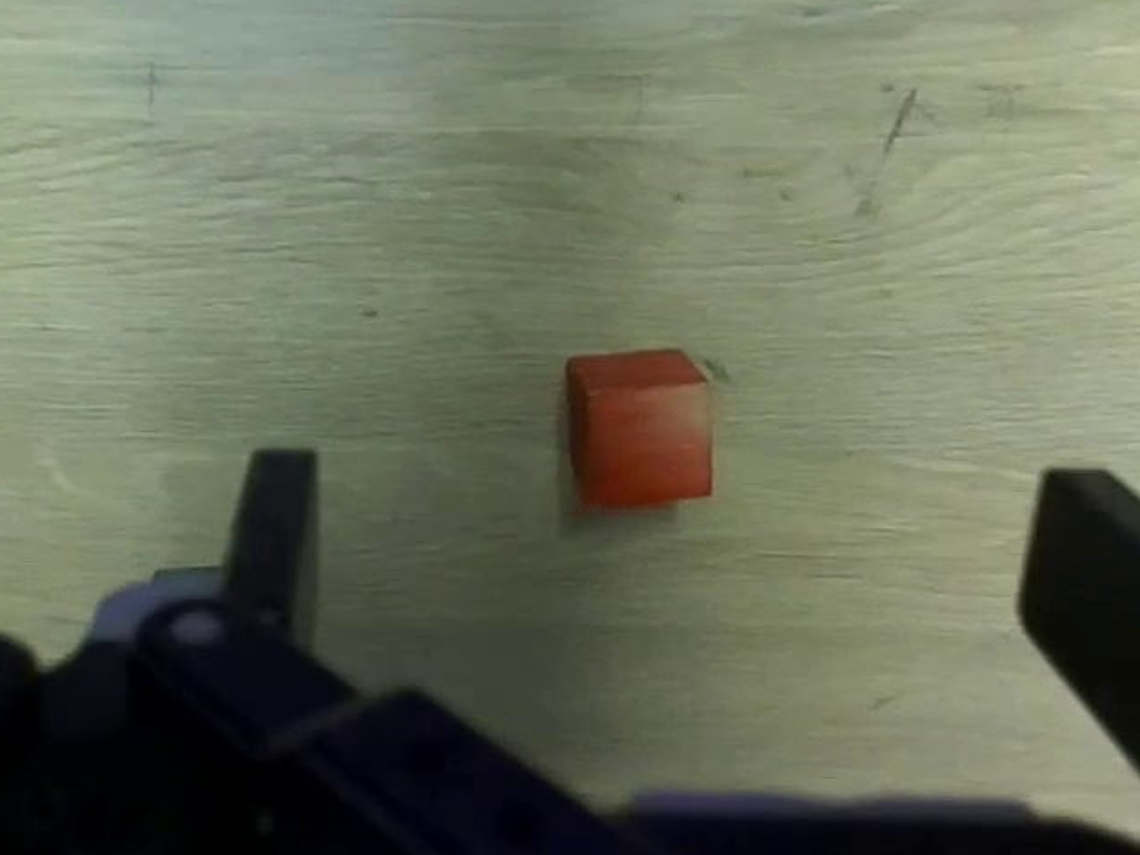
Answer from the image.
[request] Tell me if the orange block located at x=632, y=393 is wider than 69 mm. Reply YES or NO.
[reply] NO
[request] Along the viewing direction, how far away is the orange block located at x=632, y=393?
[reply] Approximately 426 mm
